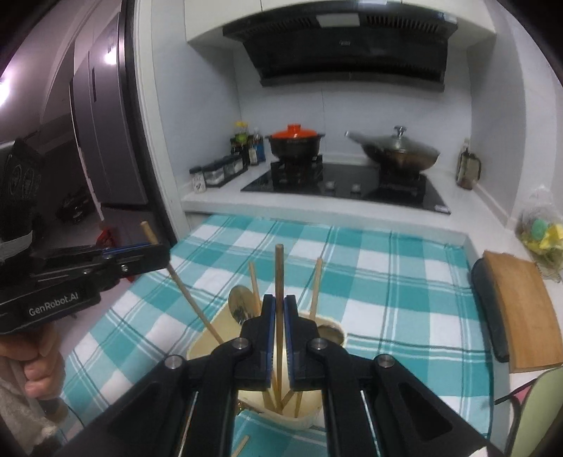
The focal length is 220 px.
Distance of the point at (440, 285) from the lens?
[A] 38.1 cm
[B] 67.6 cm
[A] 38.1 cm
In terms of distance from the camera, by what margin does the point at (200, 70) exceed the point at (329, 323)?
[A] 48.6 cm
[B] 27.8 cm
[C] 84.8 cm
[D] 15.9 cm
[A] 48.6 cm
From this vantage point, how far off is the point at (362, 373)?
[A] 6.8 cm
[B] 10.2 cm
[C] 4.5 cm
[A] 6.8 cm
